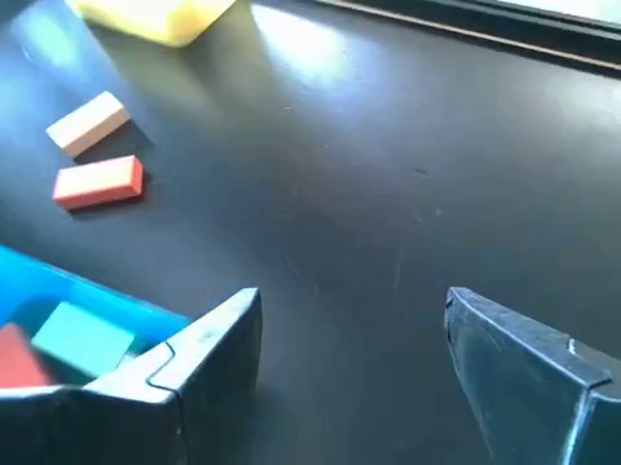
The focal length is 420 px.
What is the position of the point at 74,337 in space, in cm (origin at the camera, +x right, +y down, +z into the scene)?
(-14.1, 6.3, 25.2)

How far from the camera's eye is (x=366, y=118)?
337 millimetres

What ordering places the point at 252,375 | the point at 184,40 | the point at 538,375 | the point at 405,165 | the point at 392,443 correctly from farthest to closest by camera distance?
the point at 184,40 > the point at 405,165 > the point at 392,443 > the point at 252,375 > the point at 538,375

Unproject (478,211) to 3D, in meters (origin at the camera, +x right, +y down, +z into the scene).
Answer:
(0.113, -0.014, 0.281)

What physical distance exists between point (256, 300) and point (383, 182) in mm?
220

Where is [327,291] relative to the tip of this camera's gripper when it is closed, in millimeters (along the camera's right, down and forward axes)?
(-2, 19, 158)

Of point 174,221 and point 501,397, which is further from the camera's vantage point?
point 174,221

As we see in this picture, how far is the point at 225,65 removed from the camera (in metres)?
0.394

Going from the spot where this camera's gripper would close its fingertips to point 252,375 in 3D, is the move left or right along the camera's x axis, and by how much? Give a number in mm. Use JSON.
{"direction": "left", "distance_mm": 26}

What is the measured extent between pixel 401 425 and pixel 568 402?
181 millimetres

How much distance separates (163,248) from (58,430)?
0.277 metres

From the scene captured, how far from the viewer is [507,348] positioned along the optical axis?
2.97 inches

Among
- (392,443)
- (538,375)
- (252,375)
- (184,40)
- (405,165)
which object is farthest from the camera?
(184,40)

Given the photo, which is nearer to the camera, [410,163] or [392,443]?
[392,443]

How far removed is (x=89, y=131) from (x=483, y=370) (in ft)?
1.195

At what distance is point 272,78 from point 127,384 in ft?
1.163

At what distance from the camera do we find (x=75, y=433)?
3.8 centimetres

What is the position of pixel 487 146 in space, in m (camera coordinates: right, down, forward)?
(0.130, -0.064, 0.307)

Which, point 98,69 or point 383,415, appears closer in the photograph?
point 383,415

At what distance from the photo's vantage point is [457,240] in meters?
0.273

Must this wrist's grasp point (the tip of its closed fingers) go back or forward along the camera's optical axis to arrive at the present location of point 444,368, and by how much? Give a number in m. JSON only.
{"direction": "forward", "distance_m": 0.126}

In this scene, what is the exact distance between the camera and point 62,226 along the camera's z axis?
12.71 inches

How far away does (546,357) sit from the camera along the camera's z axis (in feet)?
0.219

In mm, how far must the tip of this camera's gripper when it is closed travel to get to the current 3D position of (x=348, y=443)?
148

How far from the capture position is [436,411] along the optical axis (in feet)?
0.735

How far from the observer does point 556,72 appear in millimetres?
334

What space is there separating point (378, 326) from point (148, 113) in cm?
27.6
